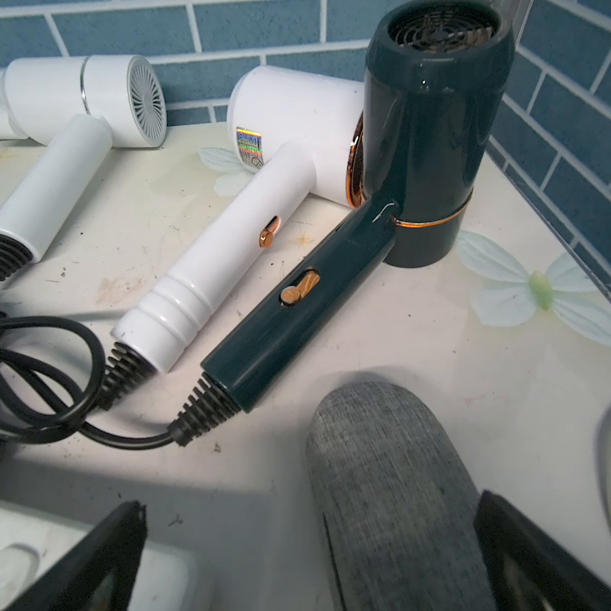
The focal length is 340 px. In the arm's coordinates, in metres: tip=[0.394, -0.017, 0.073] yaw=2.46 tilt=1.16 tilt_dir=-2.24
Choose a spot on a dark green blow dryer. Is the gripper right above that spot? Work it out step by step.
Dark green blow dryer: pixel (440, 52)
Spot straight below the gripper: (305, 548)
Gap right in the image ≈ 0.059 m
Gap up in the image ≈ 0.150 m
Image right, in the arm's axes = (cos(yaw), sin(yaw)) = (cos(2.46), sin(2.46)) = (-0.777, 0.630)
Image up, in the arm's axes = (-sin(yaw), cos(yaw)) = (-0.630, -0.777)
Move = gap right · image right + gap up · image up = 0.059 · (-0.777, 0.630) + 0.150 · (-0.630, -0.777) = (-0.140, -0.079) m
Goal = tip + move = (0.394, -0.017) + (-0.140, -0.079) = (0.254, -0.096) m
Distance to move = √((-0.140)² + (-0.079)²) = 0.161 m
Lined up (within 0.02 m)? 0.161 ≥ 0.02, so no
